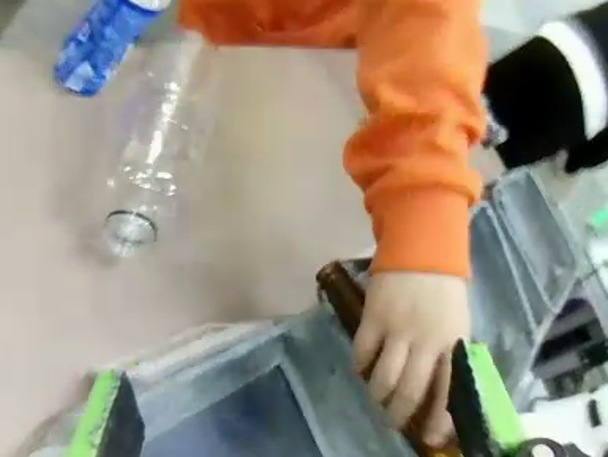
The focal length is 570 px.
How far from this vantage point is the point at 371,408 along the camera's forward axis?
50.2cm

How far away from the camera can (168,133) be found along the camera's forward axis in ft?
1.780

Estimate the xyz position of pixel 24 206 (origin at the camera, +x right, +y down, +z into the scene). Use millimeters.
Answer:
(-214, -17, 403)

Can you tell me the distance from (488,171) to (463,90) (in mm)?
707

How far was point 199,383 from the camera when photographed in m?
0.436

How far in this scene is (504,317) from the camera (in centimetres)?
77.0

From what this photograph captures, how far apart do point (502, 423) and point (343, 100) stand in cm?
73.9

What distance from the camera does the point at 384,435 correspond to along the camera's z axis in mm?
500

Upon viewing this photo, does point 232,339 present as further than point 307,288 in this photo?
No

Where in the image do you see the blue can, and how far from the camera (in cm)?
(111, 29), 41.9 cm

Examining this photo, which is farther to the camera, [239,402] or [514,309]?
[514,309]

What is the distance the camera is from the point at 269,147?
64.3cm

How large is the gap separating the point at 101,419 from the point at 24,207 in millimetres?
341

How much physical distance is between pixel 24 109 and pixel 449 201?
0.352 meters

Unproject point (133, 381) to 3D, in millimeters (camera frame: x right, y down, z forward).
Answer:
(-106, 96, 338)

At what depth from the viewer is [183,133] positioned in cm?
55.8

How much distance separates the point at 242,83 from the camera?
2.175 feet

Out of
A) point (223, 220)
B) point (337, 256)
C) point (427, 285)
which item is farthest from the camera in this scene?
point (337, 256)
